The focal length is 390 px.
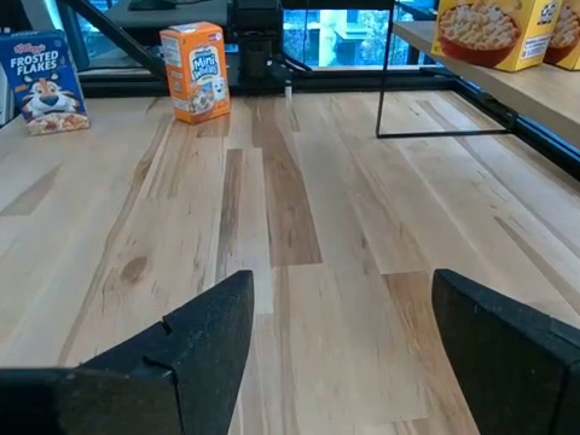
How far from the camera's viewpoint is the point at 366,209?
0.39 metres

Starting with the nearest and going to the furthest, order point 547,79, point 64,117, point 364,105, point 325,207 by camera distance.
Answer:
point 547,79, point 325,207, point 64,117, point 364,105

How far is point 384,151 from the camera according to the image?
1.653 ft

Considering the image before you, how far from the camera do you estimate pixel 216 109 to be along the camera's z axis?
599 millimetres

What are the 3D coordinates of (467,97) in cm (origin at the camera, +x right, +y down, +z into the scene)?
(31.9, -21.7, 68.7)

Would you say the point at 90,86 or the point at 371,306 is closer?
the point at 371,306

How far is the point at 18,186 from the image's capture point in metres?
0.43

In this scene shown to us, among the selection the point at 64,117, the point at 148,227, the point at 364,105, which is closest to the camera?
the point at 148,227

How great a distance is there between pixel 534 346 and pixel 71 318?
298 mm

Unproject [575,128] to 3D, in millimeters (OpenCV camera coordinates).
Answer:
(148, -46, 193)

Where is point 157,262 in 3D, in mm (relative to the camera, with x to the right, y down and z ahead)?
(-109, 38, 330)

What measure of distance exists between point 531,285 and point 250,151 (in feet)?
1.13

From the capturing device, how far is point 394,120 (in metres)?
0.59

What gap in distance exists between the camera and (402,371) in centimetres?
24.2

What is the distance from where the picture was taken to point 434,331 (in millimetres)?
266

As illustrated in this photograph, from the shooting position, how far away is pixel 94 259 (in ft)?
1.10

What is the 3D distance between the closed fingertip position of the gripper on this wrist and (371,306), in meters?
0.19

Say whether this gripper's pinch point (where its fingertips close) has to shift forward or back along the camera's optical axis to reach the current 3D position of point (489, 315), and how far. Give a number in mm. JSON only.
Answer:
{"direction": "back", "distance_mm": 34}

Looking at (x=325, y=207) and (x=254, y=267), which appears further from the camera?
(x=325, y=207)

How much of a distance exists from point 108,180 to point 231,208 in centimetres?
15.4

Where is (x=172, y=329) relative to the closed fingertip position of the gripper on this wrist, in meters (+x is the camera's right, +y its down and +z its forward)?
(-0.038, 0.002, -0.036)

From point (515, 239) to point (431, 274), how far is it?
0.334 ft

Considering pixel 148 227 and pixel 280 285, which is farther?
pixel 148 227

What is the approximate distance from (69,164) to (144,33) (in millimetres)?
623

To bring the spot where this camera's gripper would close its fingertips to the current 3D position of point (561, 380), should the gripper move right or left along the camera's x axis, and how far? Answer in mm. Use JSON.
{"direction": "right", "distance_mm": 25}

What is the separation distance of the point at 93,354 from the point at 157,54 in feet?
1.82

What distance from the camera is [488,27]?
0.28 meters
